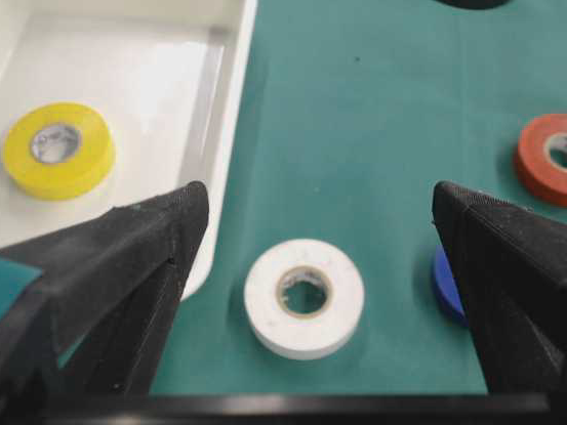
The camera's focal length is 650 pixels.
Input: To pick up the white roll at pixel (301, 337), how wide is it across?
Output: around 7.6 centimetres
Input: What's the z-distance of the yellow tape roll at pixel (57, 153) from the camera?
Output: around 47.4 centimetres
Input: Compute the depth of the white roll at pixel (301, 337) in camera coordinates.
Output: around 40.1 centimetres
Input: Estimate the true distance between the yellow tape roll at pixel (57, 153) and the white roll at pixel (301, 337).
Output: around 22.5 centimetres
